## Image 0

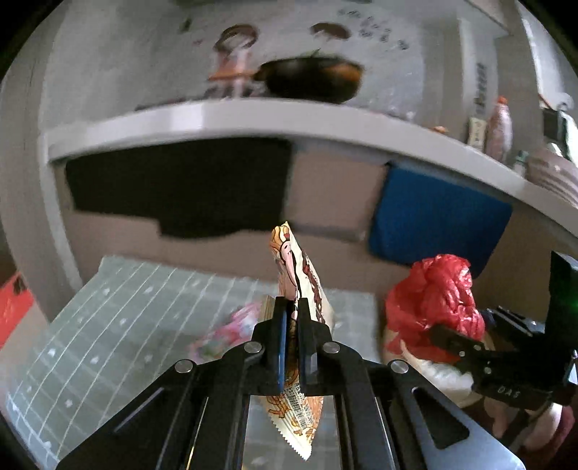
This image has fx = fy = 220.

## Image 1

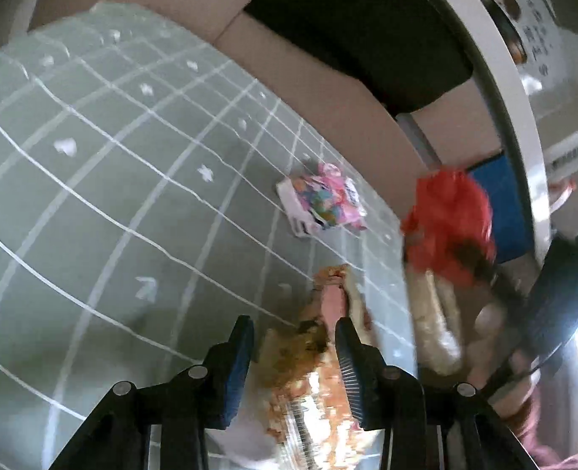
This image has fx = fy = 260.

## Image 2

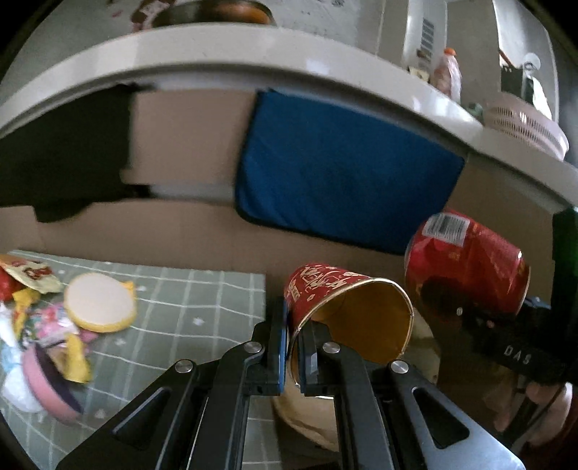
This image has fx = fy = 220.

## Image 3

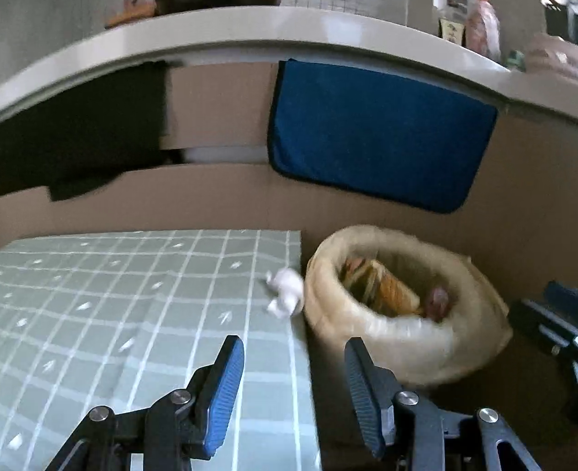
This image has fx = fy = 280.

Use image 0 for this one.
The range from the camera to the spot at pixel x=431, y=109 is seventy centimetres.
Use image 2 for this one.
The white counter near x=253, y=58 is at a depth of eighteen centimetres.
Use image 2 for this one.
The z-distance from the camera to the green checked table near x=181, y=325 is twenty-four centimetres.
